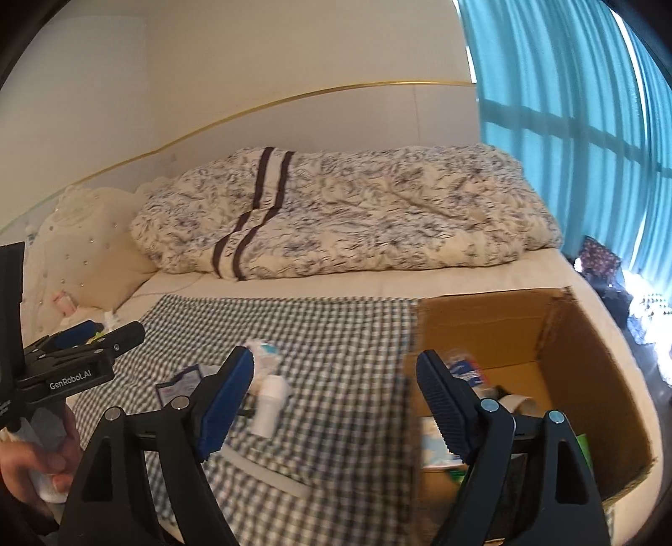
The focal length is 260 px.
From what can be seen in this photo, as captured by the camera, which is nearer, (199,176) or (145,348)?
(145,348)

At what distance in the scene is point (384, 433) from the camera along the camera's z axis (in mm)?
306

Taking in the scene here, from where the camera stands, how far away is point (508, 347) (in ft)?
1.016

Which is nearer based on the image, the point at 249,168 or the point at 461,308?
the point at 461,308

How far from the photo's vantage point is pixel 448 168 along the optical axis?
2.407 ft

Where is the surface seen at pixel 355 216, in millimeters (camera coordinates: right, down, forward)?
(64, -207, 793)

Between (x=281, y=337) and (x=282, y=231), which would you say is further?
(x=282, y=231)

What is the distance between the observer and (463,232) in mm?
584

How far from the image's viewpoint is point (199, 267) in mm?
819

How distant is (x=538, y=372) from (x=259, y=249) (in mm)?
753

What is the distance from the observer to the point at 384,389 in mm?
365

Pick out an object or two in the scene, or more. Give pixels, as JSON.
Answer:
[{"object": "box", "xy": [587, 378]}]

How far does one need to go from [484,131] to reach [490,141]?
0.206ft

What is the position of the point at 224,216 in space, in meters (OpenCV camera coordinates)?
(-0.446, -0.263, 0.954)

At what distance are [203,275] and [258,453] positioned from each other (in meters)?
0.699

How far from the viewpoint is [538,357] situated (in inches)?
12.18

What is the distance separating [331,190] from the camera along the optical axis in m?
0.928

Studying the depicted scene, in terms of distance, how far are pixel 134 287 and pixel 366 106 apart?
136.2cm
